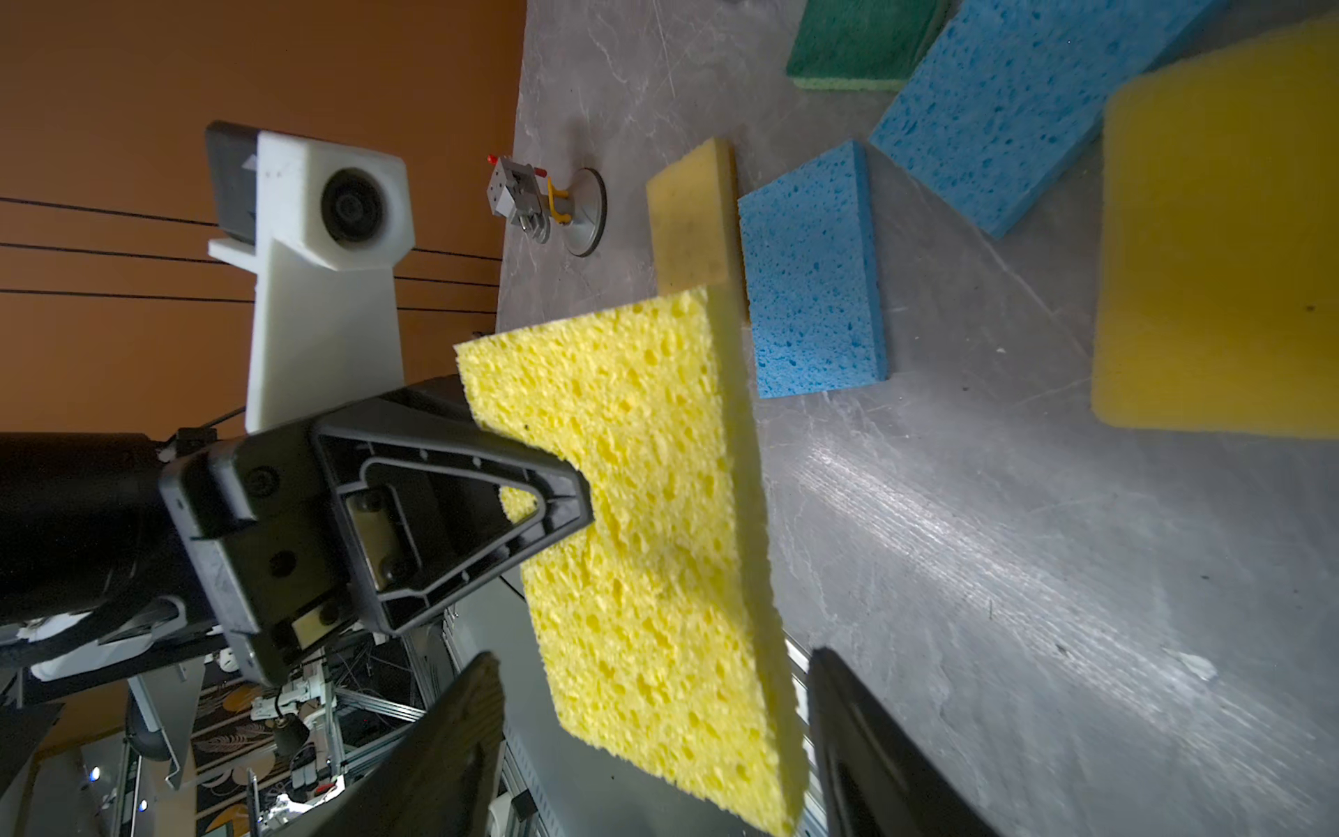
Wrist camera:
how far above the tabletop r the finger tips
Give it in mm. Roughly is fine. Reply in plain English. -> The tips are 203 millimetres up.
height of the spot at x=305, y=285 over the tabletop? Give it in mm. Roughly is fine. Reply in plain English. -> It's 244 millimetres up.
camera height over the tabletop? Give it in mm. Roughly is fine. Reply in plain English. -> The camera is at 261 millimetres.
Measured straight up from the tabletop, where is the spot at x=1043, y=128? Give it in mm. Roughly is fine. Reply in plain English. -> It's 17 millimetres up.
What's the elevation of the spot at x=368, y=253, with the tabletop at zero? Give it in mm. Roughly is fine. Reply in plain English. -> Its height is 228 millimetres.
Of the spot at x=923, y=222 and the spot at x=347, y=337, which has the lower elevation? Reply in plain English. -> It's the spot at x=923, y=222.
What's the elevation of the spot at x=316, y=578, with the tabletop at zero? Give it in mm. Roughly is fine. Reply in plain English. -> Its height is 248 millimetres.
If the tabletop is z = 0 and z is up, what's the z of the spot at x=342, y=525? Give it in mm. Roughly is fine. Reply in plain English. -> It's 241 millimetres up.
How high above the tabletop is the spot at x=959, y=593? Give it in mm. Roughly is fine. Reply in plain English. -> Its height is 0 millimetres.
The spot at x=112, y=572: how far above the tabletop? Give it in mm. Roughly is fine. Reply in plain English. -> It's 296 millimetres up.
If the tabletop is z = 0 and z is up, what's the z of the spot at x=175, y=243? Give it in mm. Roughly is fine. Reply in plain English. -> It's 298 millimetres up.
